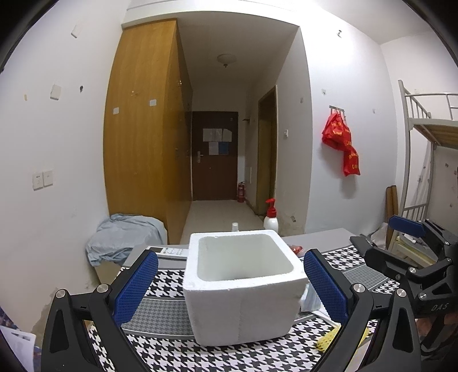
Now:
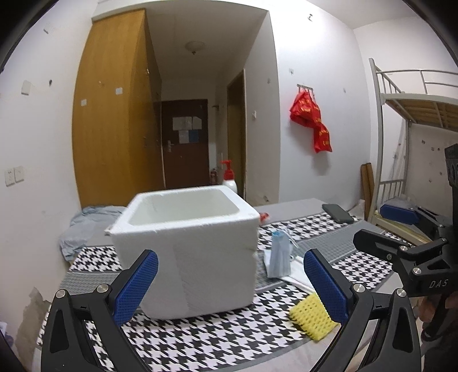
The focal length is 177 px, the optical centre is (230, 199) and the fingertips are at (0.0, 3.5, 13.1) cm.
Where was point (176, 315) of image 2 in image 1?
[225, 343]
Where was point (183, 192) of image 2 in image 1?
[235, 235]
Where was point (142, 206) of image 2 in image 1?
[200, 250]
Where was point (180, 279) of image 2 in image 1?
[239, 320]
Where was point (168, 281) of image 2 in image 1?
[227, 320]
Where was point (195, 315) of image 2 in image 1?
[240, 343]
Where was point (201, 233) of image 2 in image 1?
[265, 290]
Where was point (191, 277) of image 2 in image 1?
[248, 318]
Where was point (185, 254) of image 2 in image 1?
[248, 303]
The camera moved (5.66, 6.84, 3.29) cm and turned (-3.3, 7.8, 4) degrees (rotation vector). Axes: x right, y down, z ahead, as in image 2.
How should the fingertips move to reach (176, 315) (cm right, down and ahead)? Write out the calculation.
Same point in image 1: (225, 343)
Lens distortion: too large to triangulate
Depth by eye ≈ 21.5 cm
Right of the camera ≈ -8.1 cm
Down from the camera ≈ 17.5 cm
Offset = (right, down, depth) - fingertips = (-8.1, 17.5, 21.5) - (0.0, 3.5, 13.1) = (-8.1, 14.0, 8.4) cm
If I closed now, would that point be between the fingertips? no
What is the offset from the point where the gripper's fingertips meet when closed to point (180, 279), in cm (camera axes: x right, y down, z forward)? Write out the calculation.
Same point in image 1: (239, 320)
Lens distortion: too large to triangulate
Depth by eye ≈ 19.6 cm
Right of the camera ≈ -6.2 cm
Down from the camera ≈ 9.9 cm
Offset = (right, down, depth) - fingertips = (-6.2, 9.9, 19.6) - (0.0, 3.5, 13.1) = (-6.2, 6.4, 6.5) cm
If I closed now, would that point be between the fingertips? no
